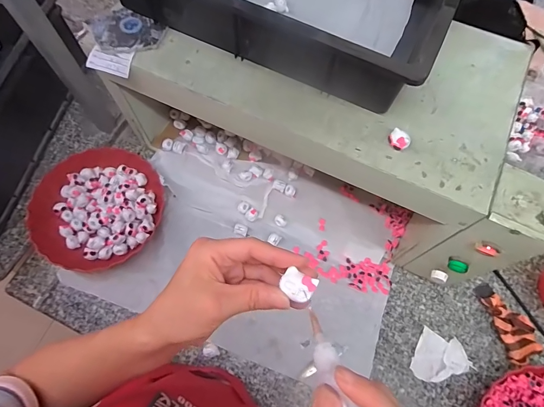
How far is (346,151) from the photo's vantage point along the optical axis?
44.3 cm

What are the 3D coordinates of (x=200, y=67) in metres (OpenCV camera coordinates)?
(-0.100, -0.189, 0.489)

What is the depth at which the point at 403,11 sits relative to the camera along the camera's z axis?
52.1 centimetres

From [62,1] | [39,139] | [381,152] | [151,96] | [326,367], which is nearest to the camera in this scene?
[326,367]

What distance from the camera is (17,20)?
1.725ft

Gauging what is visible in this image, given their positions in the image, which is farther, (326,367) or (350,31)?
(350,31)

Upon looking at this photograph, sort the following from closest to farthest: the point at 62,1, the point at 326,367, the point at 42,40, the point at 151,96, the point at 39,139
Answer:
the point at 326,367
the point at 151,96
the point at 42,40
the point at 39,139
the point at 62,1

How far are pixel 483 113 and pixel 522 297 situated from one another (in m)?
0.409

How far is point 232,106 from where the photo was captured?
1.533 feet

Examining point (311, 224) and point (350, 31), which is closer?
point (350, 31)

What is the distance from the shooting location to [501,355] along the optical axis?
626 millimetres

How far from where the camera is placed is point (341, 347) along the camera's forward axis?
2.056ft

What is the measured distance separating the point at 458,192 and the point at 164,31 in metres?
0.453

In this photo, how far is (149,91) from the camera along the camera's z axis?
0.494 metres

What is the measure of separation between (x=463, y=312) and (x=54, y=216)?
31.72 inches

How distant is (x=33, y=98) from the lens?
69.9 centimetres

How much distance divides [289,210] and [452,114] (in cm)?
34.0

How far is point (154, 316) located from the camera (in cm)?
26.6

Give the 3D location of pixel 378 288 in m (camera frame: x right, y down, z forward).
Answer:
(0.202, 0.161, 0.666)

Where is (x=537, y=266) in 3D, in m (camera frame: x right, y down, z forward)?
(0.523, 0.124, 0.691)

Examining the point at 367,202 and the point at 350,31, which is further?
the point at 367,202

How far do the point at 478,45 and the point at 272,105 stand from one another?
1.065ft

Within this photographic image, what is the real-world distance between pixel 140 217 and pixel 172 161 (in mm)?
139
